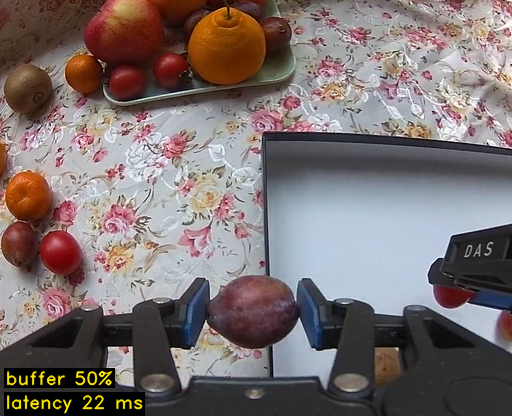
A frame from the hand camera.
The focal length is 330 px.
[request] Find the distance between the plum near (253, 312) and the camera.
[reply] The estimated depth of the plum near (253, 312) from the camera is 4.5 inches.
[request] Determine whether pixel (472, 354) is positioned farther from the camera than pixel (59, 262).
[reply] No
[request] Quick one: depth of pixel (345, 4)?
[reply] From the look of it, pixel (345, 4) is 13.6 inches from the camera.
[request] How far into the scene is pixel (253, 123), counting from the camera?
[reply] Pixel (253, 123) sits 11.2 inches from the camera.
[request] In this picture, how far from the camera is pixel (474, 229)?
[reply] In camera coordinates, pixel (474, 229) has a depth of 10.4 inches.
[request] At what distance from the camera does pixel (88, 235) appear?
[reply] The depth of pixel (88, 235) is 9.7 inches.
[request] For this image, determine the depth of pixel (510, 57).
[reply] The z-distance from the camera to pixel (510, 57) is 13.0 inches.
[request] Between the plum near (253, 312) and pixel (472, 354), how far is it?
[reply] Taking depth into account, pixel (472, 354) and the plum near (253, 312) are 3.0 inches apart.
